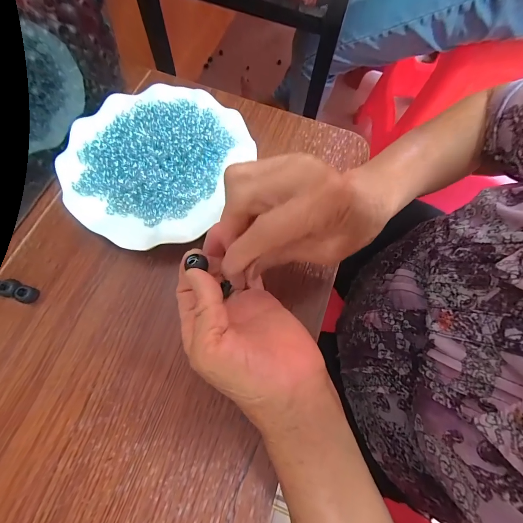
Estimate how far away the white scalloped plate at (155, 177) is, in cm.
28.7
